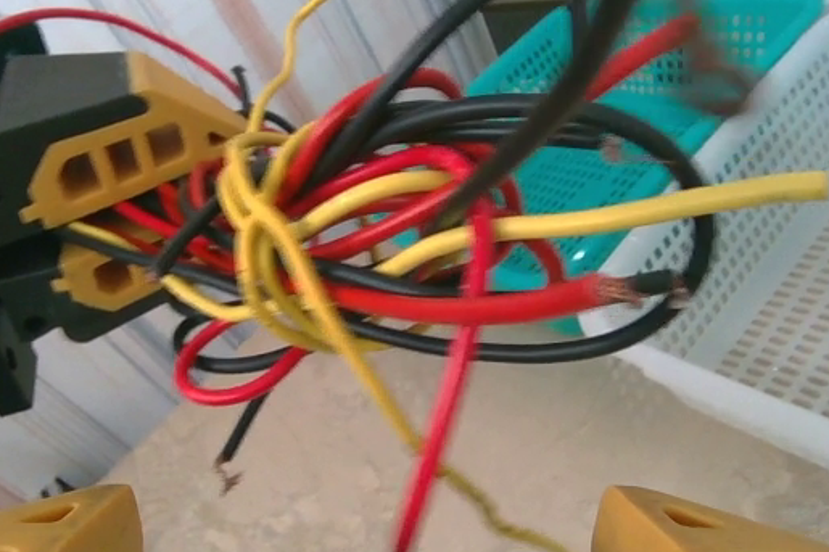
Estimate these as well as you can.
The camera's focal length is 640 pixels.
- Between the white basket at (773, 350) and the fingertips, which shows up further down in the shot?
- In the shot, the fingertips appear further down.
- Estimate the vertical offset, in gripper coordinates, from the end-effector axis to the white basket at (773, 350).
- The gripper should go 148 mm down.
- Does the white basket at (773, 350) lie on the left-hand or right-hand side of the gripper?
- Confirmed: right.
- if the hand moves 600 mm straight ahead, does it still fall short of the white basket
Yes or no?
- no
